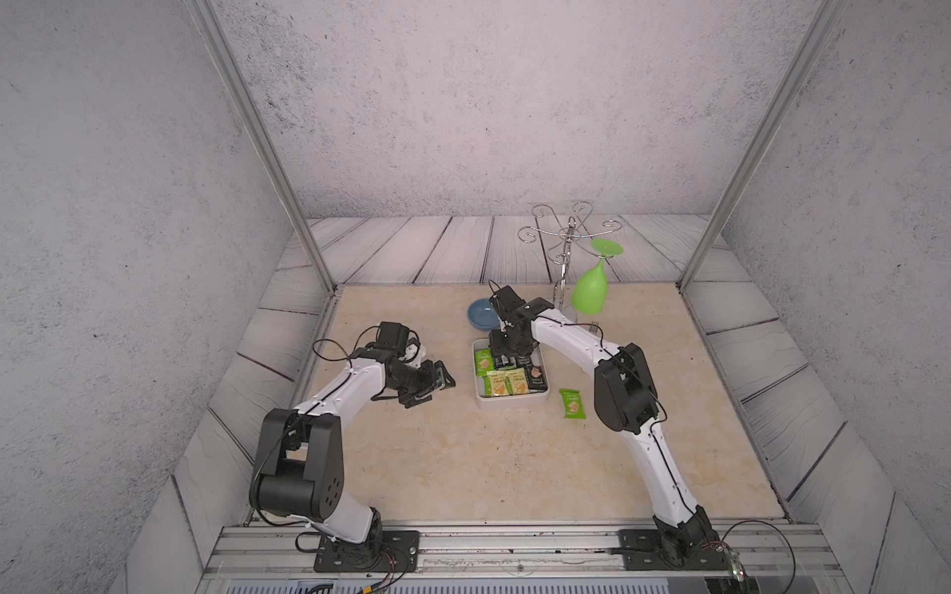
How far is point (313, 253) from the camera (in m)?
1.146
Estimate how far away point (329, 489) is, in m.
0.460
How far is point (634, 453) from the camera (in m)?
0.643
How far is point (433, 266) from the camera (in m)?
1.219
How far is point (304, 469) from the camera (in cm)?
45.0
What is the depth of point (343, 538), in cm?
60.3
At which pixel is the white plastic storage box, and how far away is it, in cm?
(539, 399), 95.5 cm
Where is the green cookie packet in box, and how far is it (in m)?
(484, 359), 1.011 m
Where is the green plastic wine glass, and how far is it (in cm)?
(590, 297), 90.5 cm
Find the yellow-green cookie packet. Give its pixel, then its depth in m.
(499, 386), 0.959 m
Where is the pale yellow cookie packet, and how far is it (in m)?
(516, 379), 0.971 m
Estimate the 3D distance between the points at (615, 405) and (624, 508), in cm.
35.1
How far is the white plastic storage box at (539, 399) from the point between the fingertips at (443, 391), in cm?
24.8
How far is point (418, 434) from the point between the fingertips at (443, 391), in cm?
12.7
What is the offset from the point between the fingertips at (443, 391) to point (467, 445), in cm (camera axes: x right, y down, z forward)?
5.7, 12.8, -0.1
